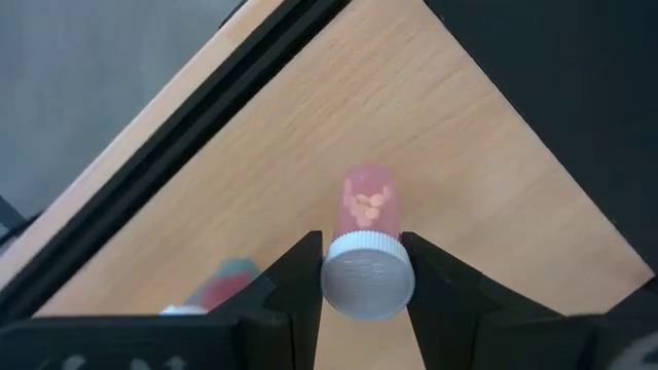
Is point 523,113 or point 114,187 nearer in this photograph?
point 523,113

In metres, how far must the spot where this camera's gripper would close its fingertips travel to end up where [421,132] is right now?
0.07

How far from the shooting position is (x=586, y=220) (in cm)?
16.0

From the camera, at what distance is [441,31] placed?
15.0 centimetres

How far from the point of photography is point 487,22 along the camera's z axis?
6.03 inches

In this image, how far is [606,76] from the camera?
0.15m

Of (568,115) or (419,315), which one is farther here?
(568,115)

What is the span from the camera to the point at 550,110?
156 mm

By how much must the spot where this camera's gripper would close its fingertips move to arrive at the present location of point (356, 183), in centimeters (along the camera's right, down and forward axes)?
(0.0, -2.1, 3.0)

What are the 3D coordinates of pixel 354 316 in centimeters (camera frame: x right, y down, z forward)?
(0.6, 3.5, 9.1)

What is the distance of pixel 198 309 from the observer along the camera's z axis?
0.12 meters

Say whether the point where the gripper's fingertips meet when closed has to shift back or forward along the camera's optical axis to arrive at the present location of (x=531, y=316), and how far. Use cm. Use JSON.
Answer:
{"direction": "back", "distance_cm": 5.3}

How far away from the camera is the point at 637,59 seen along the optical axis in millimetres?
153

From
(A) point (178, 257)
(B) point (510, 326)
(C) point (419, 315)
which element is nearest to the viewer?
(B) point (510, 326)

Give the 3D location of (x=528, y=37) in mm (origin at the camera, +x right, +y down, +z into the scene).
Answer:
(92, -70, 154)

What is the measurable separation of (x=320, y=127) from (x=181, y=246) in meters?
0.09

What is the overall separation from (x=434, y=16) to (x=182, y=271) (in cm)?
17.4

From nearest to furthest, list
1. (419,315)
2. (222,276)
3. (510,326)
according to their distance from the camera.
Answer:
(510,326) < (419,315) < (222,276)

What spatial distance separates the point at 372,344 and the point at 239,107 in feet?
0.46

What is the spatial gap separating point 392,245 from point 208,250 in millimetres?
115

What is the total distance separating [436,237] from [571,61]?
0.10 metres

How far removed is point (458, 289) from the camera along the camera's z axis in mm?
67

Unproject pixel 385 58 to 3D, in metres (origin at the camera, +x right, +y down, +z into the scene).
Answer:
(0.024, -0.060, 0.153)

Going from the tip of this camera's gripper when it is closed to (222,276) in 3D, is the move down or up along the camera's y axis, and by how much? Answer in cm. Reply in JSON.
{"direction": "down", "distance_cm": 2.0}

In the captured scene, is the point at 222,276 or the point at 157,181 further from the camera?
the point at 157,181

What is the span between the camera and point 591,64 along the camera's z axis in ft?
0.51

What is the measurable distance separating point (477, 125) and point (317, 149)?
3.00 inches
